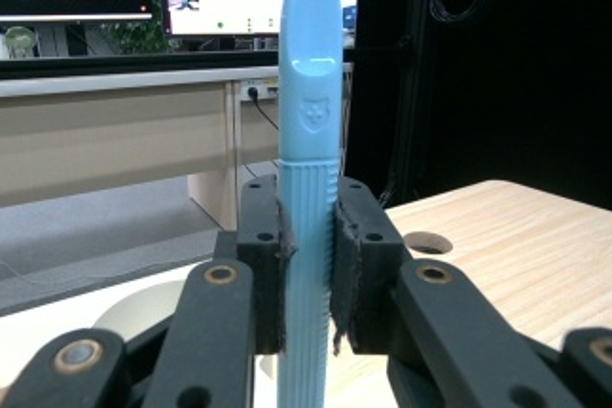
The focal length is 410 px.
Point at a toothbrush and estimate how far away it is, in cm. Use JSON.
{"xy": [309, 52], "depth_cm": 8.3}
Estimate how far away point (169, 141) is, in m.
1.559
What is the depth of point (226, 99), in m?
1.608
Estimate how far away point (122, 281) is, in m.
1.534
